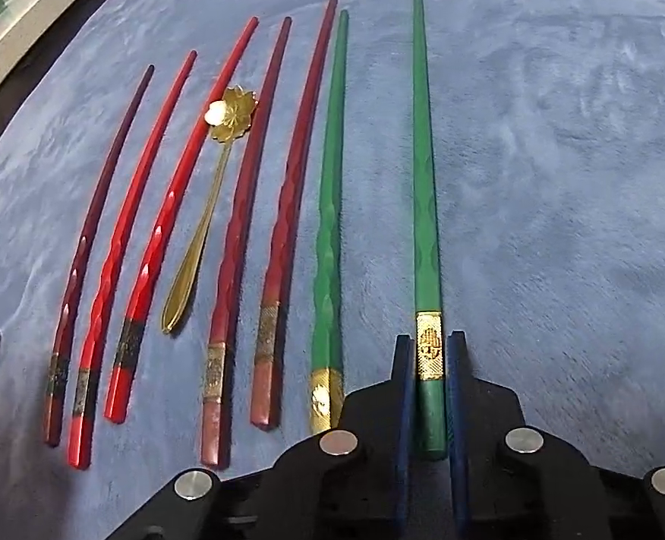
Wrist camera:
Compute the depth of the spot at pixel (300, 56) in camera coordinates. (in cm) Around 22.8 cm.
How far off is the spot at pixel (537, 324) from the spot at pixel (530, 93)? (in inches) Around 3.8 in.
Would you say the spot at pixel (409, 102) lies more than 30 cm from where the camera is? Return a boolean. False
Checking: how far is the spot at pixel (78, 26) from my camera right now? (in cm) Around 51.8 cm.
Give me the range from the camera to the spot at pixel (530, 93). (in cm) Around 16.3 cm.
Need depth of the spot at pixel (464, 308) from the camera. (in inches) Around 5.2 in.
